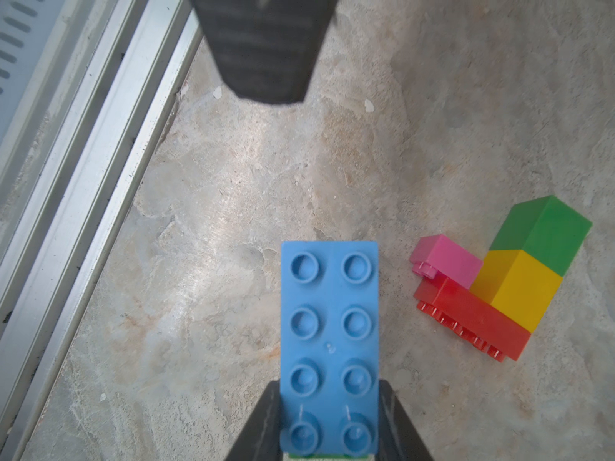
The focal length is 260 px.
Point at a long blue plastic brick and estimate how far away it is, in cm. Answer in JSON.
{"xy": [327, 271], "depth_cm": 8.8}
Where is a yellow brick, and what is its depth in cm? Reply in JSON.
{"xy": [517, 284], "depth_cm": 16.4}
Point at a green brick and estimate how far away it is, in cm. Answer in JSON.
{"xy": [545, 229], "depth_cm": 16.3}
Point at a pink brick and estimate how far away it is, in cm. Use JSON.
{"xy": [437, 255], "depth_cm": 16.5}
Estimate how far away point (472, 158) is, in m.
0.202
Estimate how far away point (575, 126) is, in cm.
21.0
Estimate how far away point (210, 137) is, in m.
0.192
